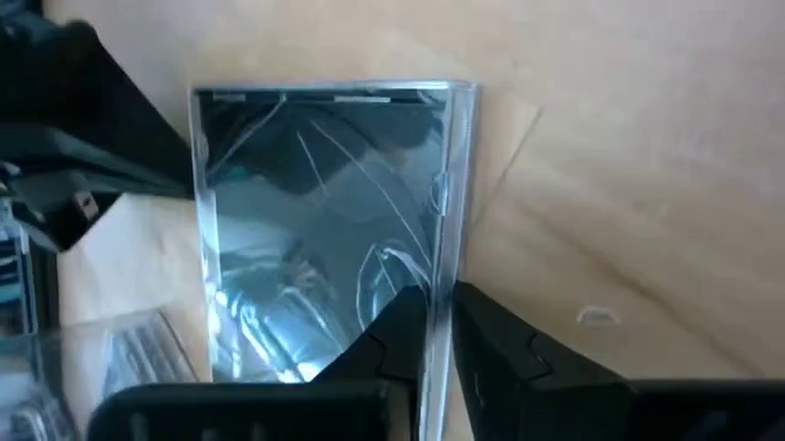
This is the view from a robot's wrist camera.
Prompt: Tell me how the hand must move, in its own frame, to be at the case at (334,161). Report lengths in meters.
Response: Left: 0.031 meters / up: 0.030 meters / forward: 0.038 meters.

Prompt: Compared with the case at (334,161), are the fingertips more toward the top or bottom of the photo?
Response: Bottom.

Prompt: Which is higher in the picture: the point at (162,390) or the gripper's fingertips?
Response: The gripper's fingertips.

